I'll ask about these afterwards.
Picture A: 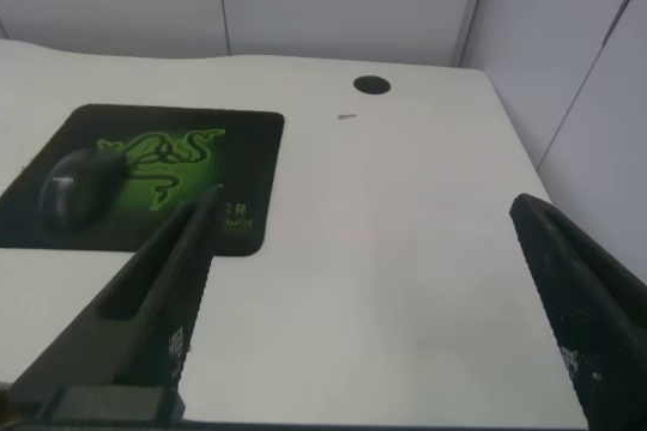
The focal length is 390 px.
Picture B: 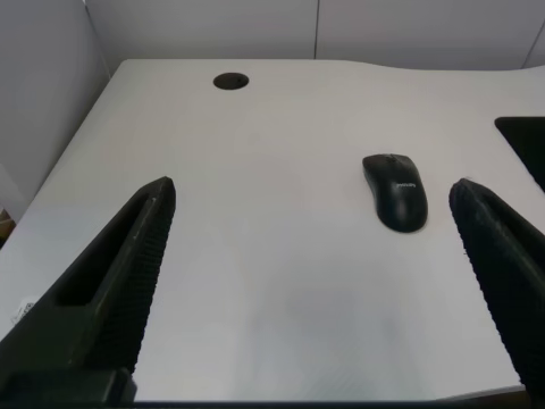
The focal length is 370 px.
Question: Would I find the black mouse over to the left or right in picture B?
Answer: right

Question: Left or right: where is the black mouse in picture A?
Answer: left

